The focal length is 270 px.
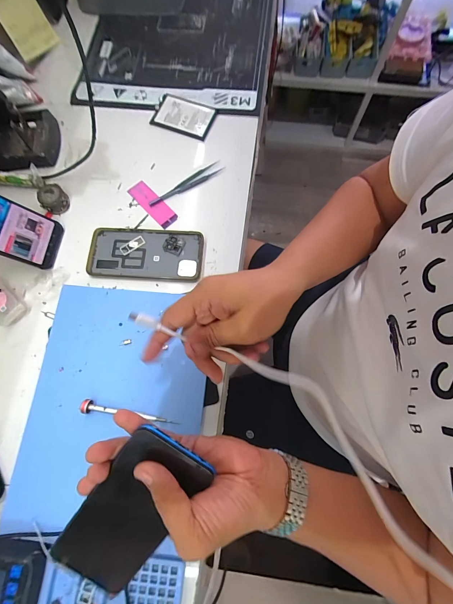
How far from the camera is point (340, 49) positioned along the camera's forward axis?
1160 millimetres

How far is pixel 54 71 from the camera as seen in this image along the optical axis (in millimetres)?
578

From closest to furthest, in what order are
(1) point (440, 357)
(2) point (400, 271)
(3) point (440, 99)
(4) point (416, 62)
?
(1) point (440, 357)
(2) point (400, 271)
(3) point (440, 99)
(4) point (416, 62)

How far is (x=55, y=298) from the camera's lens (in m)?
0.403

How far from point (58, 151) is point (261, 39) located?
1.409 ft

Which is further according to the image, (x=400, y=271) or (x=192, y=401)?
(x=192, y=401)

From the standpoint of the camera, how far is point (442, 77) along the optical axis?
1.141 meters

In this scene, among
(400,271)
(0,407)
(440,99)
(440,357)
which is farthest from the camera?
(0,407)

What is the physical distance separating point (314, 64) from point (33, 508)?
1573 mm

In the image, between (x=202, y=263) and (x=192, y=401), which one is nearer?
(x=192, y=401)

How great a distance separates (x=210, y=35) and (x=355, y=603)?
1.001 metres

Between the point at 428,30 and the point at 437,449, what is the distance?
1724 mm

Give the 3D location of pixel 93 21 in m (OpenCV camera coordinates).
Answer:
(-0.289, -0.609, 0.650)

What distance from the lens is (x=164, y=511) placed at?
18.4cm

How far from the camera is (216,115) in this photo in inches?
19.40

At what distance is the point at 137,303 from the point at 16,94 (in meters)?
0.461

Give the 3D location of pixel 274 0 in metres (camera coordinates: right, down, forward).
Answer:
(0.095, -0.581, 0.570)

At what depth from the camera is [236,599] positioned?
0.317 meters

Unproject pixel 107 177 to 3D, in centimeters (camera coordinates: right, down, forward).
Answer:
(-19.5, -20.1, 46.8)

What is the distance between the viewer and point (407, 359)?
22.7 cm

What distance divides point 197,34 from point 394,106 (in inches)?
43.90

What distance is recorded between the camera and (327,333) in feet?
1.162
